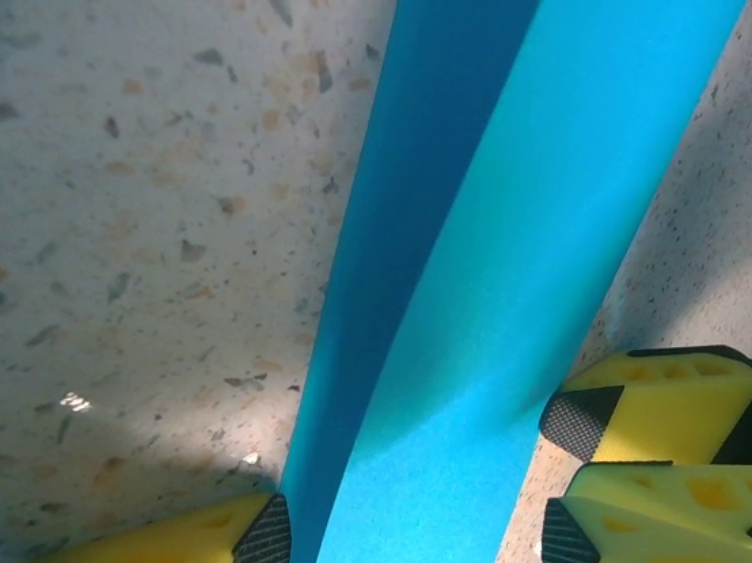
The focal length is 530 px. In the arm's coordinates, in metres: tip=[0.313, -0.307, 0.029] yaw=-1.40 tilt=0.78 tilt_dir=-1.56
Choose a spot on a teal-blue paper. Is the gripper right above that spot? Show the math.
Teal-blue paper: at (608, 75)
Going straight down, the gripper lands at: (378, 486)
Offset right in the picture ≈ 0.063 m
Offset up in the picture ≈ 0.063 m
Picture right, in the arm's axes = (cos(yaw), sin(yaw)) = (cos(-1.40), sin(-1.40)) = (0.170, -0.985)
Picture up, in the arm's axes = (-sin(yaw), cos(yaw)) = (0.985, 0.170)
Move = offset right × picture right + offset up × picture up = 0.063 × (0.170, -0.985) + 0.063 × (0.985, 0.170) = (0.073, -0.051) m
Goal = tip + move = (0.313, -0.307) + (0.073, -0.051) = (0.386, -0.358) m
Length of the move = √(0.073² + (-0.051)²) = 0.089 m
Lined up (within 0.02 m)? 0.089 ≥ 0.02, so no
